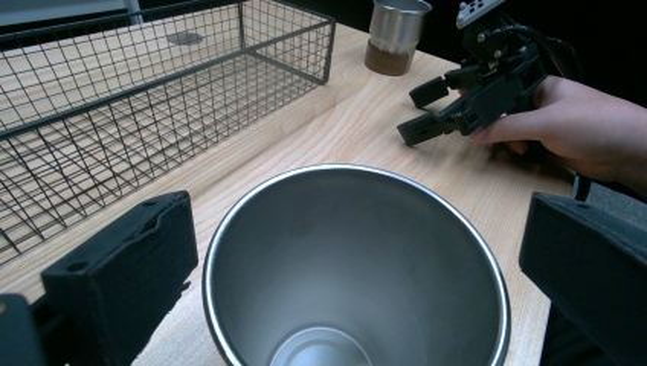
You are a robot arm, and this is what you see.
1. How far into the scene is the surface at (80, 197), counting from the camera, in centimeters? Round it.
24 centimeters
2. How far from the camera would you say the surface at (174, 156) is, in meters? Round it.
0.28 meters
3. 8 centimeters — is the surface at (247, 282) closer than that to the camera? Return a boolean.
false
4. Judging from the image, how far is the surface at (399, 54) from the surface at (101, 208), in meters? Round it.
0.38 meters
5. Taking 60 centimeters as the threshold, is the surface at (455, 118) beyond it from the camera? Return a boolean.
false
